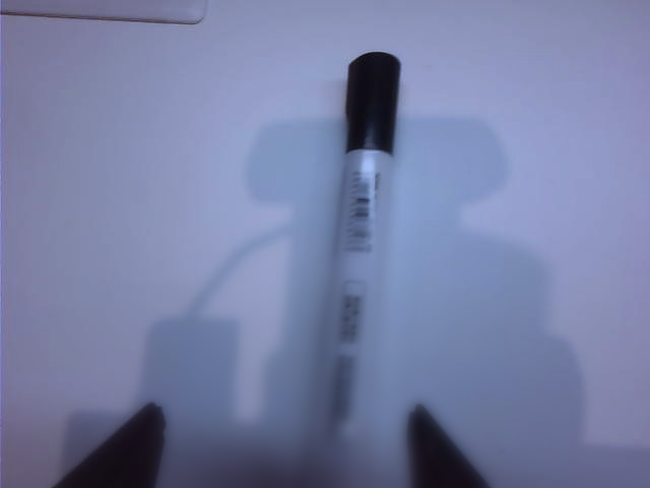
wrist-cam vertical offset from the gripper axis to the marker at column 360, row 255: up: 0.4 inches
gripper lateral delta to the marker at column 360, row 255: right: 0.7 inches
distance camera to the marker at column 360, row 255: 5.2 inches
